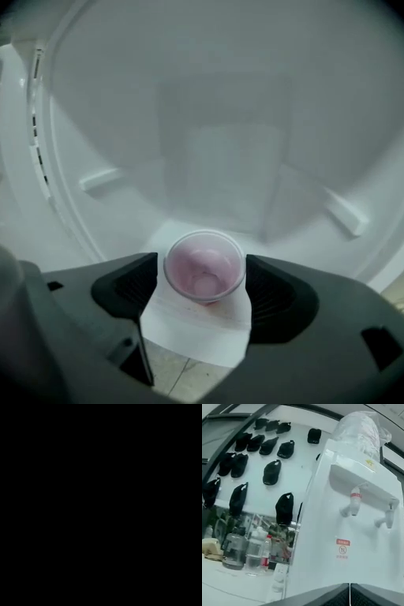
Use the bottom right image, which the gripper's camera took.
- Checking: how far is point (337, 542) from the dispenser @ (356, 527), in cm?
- It comes to 6.4cm.
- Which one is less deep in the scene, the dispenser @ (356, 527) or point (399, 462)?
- Looks like the dispenser @ (356, 527).
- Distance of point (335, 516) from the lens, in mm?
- Roughly 236mm from the viewpoint.
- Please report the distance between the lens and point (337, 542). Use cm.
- Its depth is about 21.1cm.
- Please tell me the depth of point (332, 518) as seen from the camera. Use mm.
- Maybe 231mm.
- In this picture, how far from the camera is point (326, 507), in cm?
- It's about 23.5cm away.
